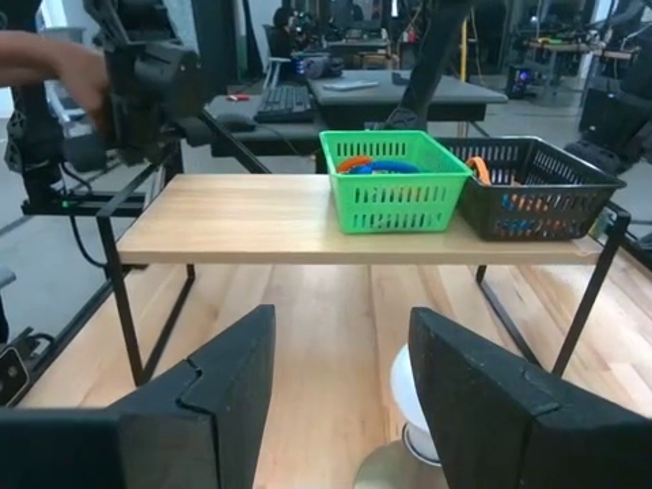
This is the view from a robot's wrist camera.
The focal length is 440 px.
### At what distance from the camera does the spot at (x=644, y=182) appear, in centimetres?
~344.2cm

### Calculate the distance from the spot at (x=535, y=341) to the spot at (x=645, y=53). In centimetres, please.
~34.7cm

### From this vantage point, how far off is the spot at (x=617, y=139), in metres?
~0.543m

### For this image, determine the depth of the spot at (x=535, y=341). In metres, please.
~0.485m

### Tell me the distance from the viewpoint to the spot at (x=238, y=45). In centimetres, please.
~495.6cm

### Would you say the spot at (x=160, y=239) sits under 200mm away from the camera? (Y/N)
N

